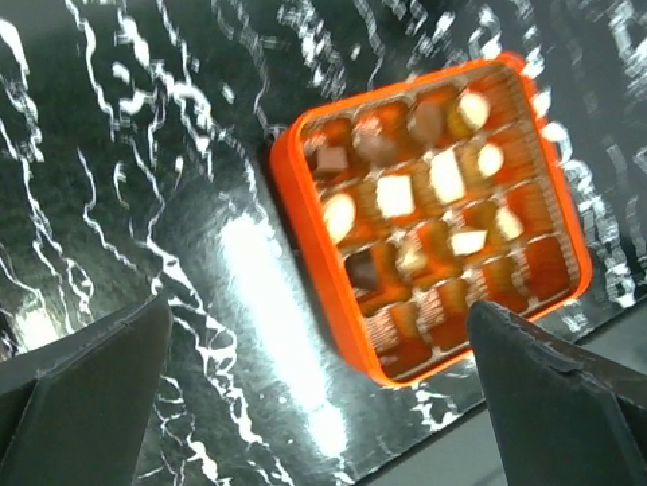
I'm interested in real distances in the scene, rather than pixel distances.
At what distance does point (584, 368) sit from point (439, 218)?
297 millimetres

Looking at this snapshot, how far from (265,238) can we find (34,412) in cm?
28.5

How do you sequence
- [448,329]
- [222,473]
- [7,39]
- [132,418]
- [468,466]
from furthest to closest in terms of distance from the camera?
1. [468,466]
2. [448,329]
3. [222,473]
4. [7,39]
5. [132,418]

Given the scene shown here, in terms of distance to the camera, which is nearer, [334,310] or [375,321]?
[334,310]

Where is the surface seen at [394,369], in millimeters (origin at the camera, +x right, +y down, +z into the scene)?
(47, 84, 347)

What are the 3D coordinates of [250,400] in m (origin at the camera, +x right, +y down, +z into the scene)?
(-0.050, 0.108, 0.359)

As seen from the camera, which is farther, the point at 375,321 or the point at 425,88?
the point at 375,321

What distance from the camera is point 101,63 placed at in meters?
0.333

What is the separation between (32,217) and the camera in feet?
1.044

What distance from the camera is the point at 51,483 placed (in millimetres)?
87

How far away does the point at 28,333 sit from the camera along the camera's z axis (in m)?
0.316

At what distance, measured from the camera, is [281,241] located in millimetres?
368

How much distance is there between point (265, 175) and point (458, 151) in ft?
0.469

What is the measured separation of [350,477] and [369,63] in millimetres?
305

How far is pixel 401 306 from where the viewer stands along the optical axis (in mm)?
366

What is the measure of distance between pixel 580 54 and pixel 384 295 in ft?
0.970

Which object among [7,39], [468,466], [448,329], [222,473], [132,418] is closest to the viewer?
[132,418]

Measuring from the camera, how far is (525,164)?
389mm

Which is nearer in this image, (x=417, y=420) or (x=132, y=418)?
(x=132, y=418)

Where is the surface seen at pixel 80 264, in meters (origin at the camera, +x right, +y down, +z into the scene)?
(-0.152, 0.013, 0.326)

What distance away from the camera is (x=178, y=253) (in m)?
0.345

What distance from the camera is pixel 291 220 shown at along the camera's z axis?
1.206 ft

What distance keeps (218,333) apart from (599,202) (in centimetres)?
34.7
